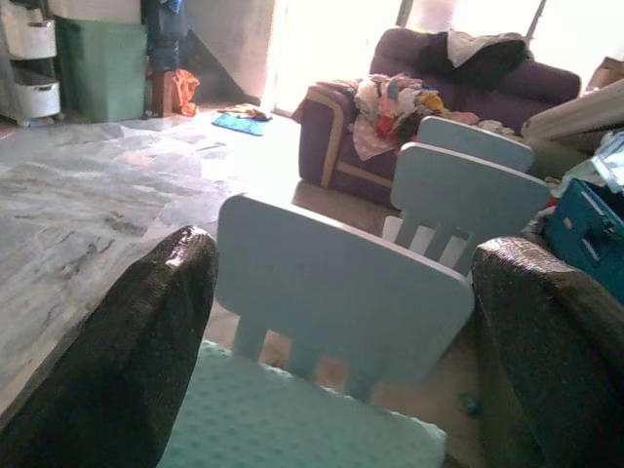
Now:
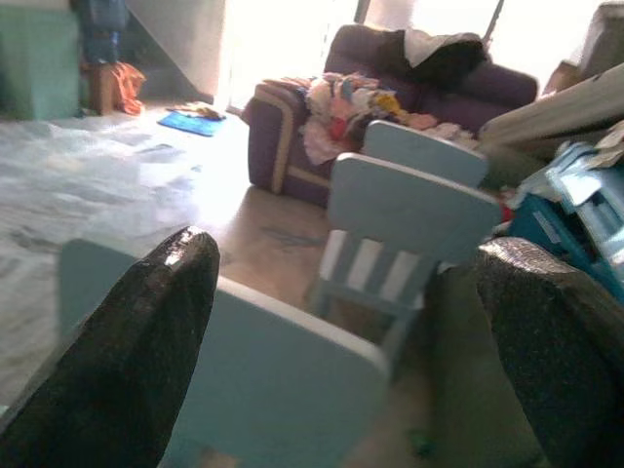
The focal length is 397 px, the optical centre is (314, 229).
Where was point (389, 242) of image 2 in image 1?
[445, 224]
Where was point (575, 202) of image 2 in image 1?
[620, 183]
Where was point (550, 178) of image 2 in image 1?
[595, 165]
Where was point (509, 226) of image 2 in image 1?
[553, 210]
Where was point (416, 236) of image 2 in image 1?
[471, 216]
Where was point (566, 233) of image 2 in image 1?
[612, 209]
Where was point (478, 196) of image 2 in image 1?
[531, 179]
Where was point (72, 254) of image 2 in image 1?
[232, 208]
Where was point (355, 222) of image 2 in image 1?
[416, 204]
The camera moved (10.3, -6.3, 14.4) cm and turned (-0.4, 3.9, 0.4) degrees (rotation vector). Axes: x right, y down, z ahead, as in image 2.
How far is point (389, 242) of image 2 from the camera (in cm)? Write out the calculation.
In image 1: (445, 224)
Lens distortion: small
Corrected for the turn = (445, 224) rotated by (0.4, -3.9, -0.4) degrees = (416, 221)
Disparity in x = 416 - 389 = 27 px
Pixels from centre = 416 - 314 = 102 px
Depth = (focal length * move right - pixels from centre * move ahead) / disparity = (397 * 10.3 - 102 * 14.4) / 27 = (4089.1 - 1468.8) / 27 = 2620.3 / 27 = 97.0 cm
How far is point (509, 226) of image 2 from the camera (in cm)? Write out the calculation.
In image 1: (553, 210)
Lens distortion: small
Corrected for the turn = (553, 210) rotated by (0.4, -3.9, -0.4) degrees = (518, 206)
Disparity in y = 206 - 226 = -20 px
Pixels from centre = 206 - 229 = -23 px
Depth = (focal length * move down - pixels from centre * move ahead) / disparity = (397 * (-6.3) - (-23) * 14.4) / (-20) = (-2501.1 - (-331.2)) / (-20) = -2169.9 / (-20) = 108.5 cm
